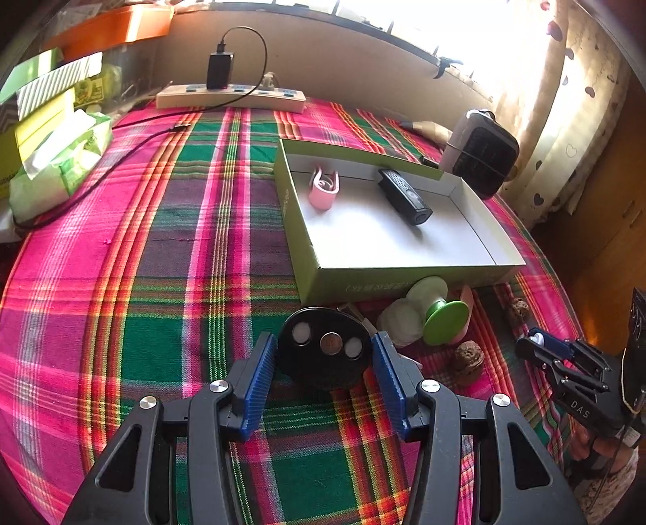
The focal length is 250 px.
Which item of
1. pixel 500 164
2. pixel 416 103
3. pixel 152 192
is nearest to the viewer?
pixel 152 192

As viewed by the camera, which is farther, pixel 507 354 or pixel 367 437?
pixel 507 354

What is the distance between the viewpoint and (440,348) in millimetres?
153

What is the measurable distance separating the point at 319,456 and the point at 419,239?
0.191m

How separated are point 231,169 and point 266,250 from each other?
0.102 metres

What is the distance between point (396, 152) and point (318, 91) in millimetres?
298

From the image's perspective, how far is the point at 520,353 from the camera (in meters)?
0.169

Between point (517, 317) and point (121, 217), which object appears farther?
point (517, 317)

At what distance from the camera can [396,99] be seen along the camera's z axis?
501mm

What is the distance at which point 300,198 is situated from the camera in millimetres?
198

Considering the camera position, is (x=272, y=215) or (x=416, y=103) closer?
(x=272, y=215)

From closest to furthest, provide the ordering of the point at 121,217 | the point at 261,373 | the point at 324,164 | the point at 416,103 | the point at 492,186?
the point at 261,373
the point at 121,217
the point at 324,164
the point at 492,186
the point at 416,103

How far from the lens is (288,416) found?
0.105m

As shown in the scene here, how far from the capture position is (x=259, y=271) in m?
0.149

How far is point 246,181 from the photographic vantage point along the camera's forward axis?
0.197 m

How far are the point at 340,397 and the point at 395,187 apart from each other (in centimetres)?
18.8

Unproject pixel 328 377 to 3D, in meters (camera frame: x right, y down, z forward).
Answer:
(0.003, 0.048, 0.110)

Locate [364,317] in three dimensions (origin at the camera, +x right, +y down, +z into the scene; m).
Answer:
(0.025, 0.026, 0.148)

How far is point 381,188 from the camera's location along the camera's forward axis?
236 mm

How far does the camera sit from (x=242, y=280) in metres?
0.141

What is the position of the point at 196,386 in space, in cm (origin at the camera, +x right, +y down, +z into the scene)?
(-6.1, 5.4, 10.1)

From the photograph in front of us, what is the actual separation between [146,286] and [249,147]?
0.607 feet

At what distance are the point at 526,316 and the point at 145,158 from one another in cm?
40.2
